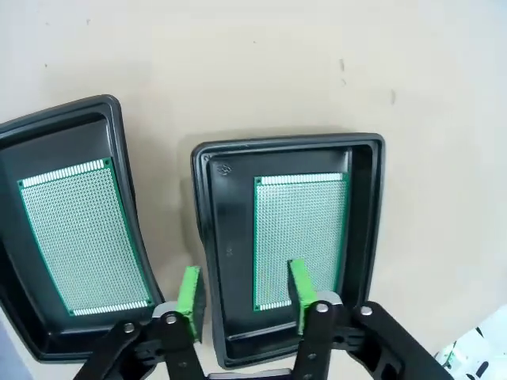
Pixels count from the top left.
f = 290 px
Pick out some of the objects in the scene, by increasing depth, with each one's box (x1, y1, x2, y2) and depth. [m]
- black plastic tray: [0, 95, 163, 362], 0.164 m
- green perforated circuit board: [18, 158, 152, 316], 0.180 m
- black plastic tray: [192, 134, 384, 369], 0.198 m
- green perforated circuit board: [254, 173, 349, 311], 0.226 m

